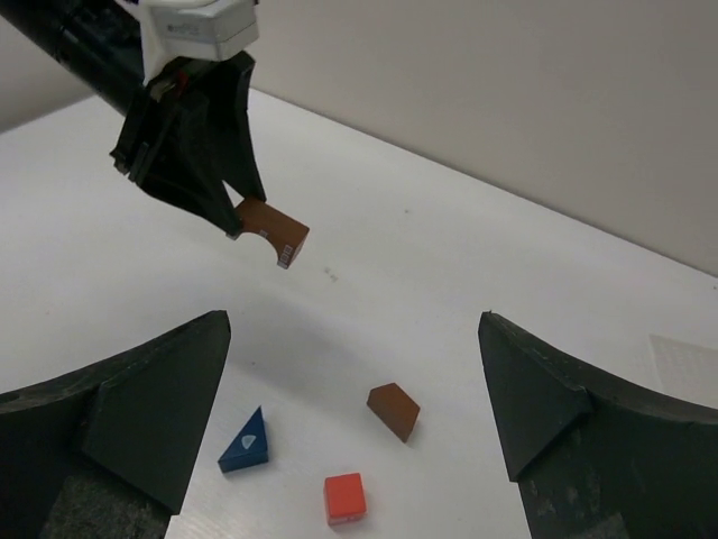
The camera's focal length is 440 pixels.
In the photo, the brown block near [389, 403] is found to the right of the gripper.
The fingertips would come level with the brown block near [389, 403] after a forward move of 0.082 m.
